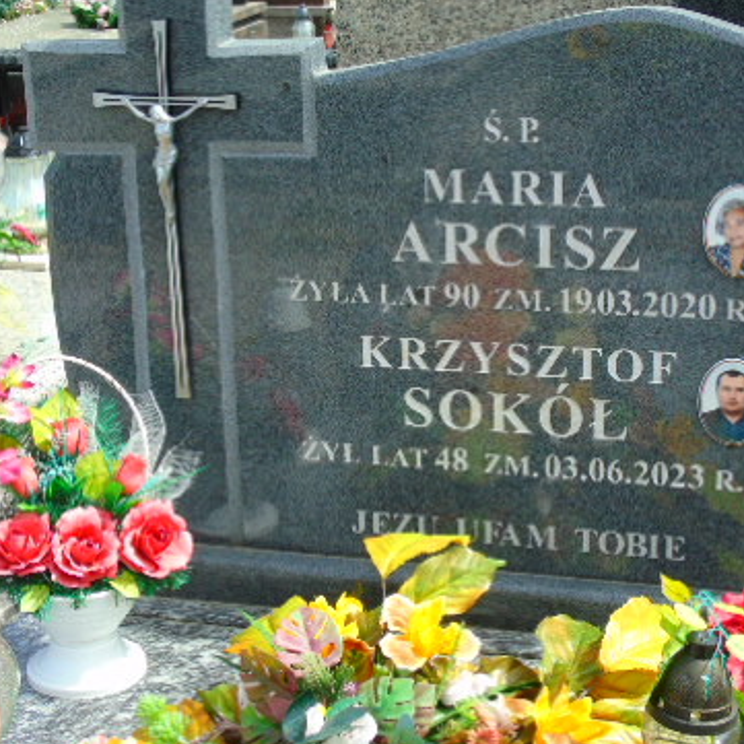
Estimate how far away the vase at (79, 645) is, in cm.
206.7
